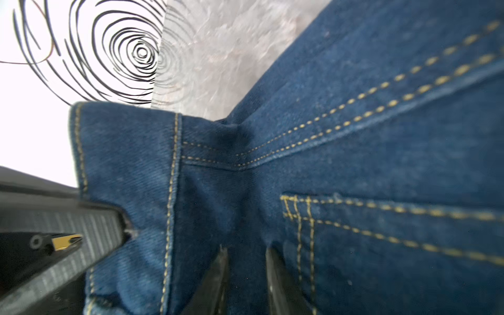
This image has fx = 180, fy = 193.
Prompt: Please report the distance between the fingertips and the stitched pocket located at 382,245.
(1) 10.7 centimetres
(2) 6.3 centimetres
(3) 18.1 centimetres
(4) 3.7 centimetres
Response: (2) 6.3 centimetres

